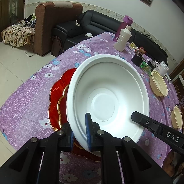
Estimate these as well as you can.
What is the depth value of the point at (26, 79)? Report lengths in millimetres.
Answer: 951mm.
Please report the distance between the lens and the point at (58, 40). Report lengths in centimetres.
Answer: 107.8cm.
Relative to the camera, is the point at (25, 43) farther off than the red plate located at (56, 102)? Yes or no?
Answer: Yes.
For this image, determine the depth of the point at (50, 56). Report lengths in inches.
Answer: 51.3in.
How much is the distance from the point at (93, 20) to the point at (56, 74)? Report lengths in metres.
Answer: 1.546m.
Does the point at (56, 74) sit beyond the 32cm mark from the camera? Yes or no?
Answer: No.
